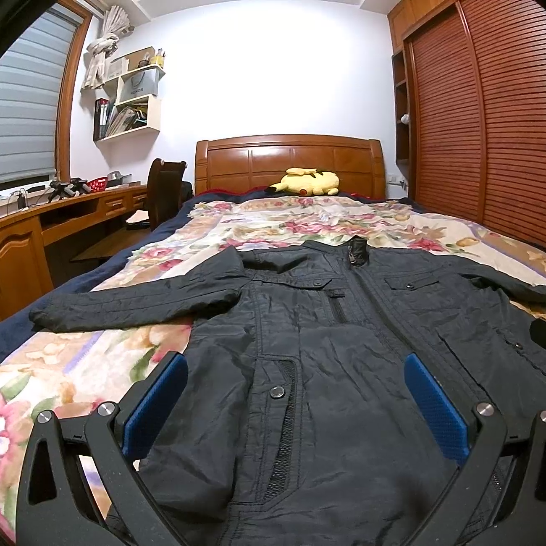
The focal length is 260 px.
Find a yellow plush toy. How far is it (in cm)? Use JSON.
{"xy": [308, 181], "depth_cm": 164.8}
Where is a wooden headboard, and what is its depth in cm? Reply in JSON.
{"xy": [289, 164], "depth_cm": 174.5}
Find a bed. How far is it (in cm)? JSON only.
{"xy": [92, 356], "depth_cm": 26.0}
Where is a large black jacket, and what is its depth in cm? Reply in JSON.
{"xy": [344, 336], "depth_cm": 30.8}
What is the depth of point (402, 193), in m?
1.938
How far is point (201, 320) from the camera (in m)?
0.350
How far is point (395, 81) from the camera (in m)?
1.555
